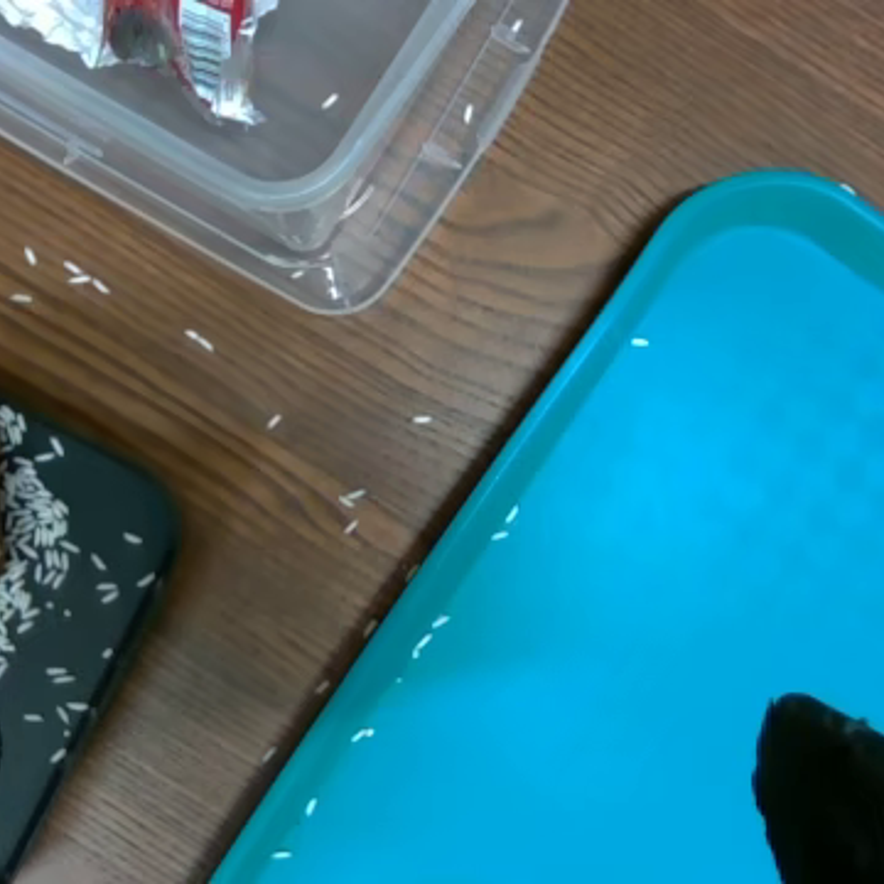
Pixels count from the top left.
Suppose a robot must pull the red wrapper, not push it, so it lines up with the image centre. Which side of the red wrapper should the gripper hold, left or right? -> right
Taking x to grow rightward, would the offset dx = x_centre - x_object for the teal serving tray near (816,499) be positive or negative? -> negative
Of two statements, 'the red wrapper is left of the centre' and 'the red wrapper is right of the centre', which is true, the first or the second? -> the first
